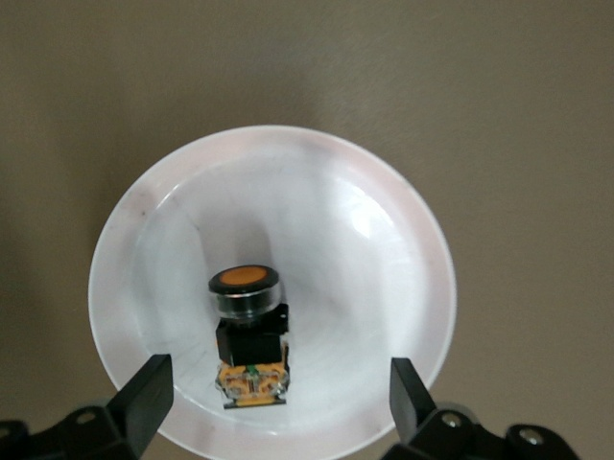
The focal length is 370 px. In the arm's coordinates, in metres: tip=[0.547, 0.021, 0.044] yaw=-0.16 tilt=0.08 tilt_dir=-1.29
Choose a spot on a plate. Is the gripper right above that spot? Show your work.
Plate: at (384, 240)
Where the gripper would land: (285, 351)
Error right in the image ≈ 0.052 m
Error up in the image ≈ 0.049 m
Image right, in the arm's axes = (cos(yaw), sin(yaw)) = (cos(-0.16), sin(-0.16)) = (0.987, -0.159)
Image up, in the arm's axes = (-sin(yaw), cos(yaw)) = (0.159, 0.987)
Move = error right * image right + error up * image up = 0.052 * (0.987, -0.159) + 0.049 * (0.159, 0.987) = (0.059, 0.040) m
New position = tip + move = (0.547, 0.021) + (0.059, 0.040) = (0.606, 0.061) m
Length of the move = sqrt(0.059^2 + 0.040^2) = 0.071 m
Lined up (within 0.02 m)? 0.071 >= 0.02, so no
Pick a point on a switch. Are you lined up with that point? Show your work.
Switch: at (247, 331)
Where the gripper would land: (285, 351)
Error right in the image ≈ -0.018 m
Error up in the image ≈ 0.010 m
Image right, in the arm's axes = (cos(yaw), sin(yaw)) = (cos(-0.16), sin(-0.16)) = (0.987, -0.159)
Image up, in the arm's axes = (-sin(yaw), cos(yaw)) = (0.159, 0.987)
Move = error right * image right + error up * image up = -0.018 * (0.987, -0.159) + 0.010 * (0.159, 0.987) = (-0.016, 0.013) m
New position = tip + move = (0.547, 0.021) + (-0.016, 0.013) = (0.531, 0.034) m
Length of the move = sqrt((-0.016)^2 + 0.013^2) = 0.021 m
Lined up (within 0.02 m)? 0.021 >= 0.02, so no
